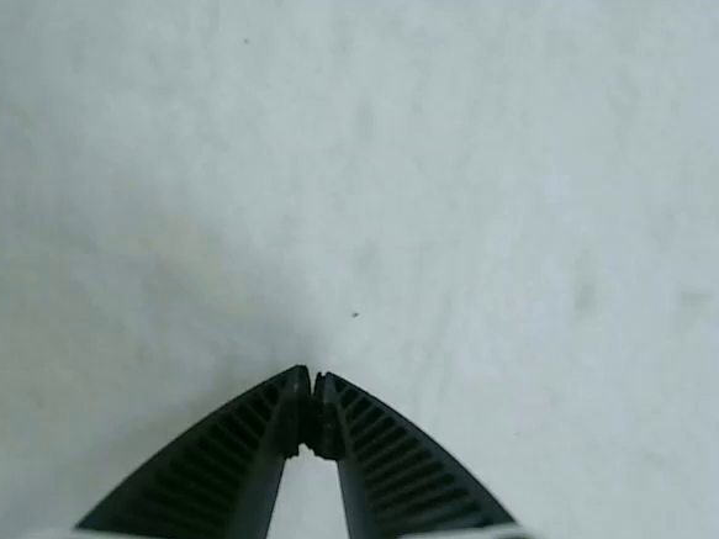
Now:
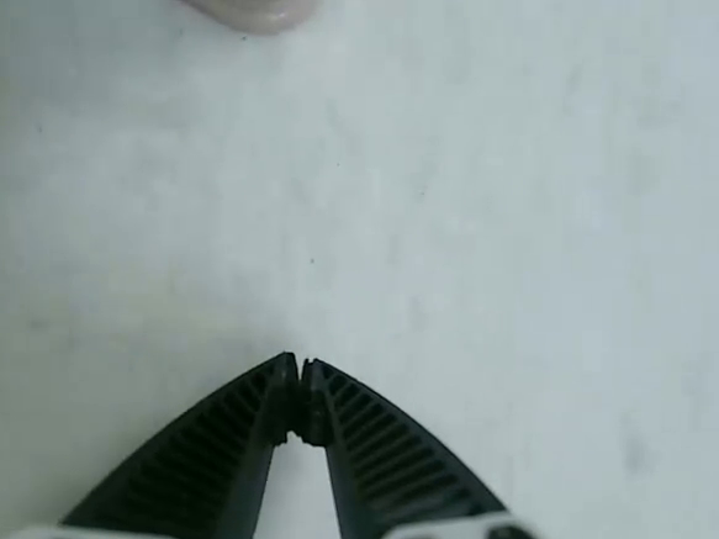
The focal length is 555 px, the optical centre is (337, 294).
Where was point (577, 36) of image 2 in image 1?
out of view
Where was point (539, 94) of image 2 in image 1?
out of view
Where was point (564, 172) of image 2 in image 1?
out of view
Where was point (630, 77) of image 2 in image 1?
out of view
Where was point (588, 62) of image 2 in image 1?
out of view
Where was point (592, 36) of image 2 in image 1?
out of view
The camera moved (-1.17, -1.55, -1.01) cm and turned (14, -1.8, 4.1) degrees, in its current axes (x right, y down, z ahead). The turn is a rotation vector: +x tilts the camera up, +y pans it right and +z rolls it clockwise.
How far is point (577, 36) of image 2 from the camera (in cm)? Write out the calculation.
Same point in image 1: out of view, so can't triangulate
Depth: about 19.2 cm
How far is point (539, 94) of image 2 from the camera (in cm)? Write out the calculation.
Same point in image 1: out of view, so can't triangulate
Depth: about 18.6 cm
